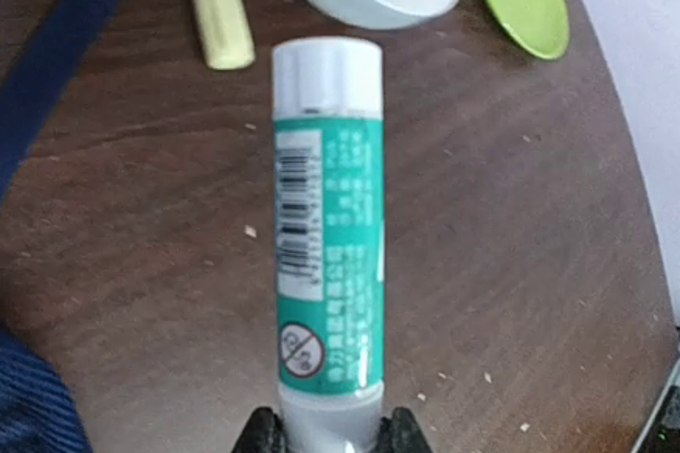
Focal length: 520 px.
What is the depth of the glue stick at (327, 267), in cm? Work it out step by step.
True size ≈ 1.8 cm
Opposite edges: (277, 268), (382, 267)
Size in the image = √((382 - 277)² + (268 - 267)²) = 105 px
Depth = focal length · true size / size in the image = 520 · 1.8 / 105 = 8.9 cm
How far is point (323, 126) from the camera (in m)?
0.08
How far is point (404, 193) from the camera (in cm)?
31.8
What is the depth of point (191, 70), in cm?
25.2
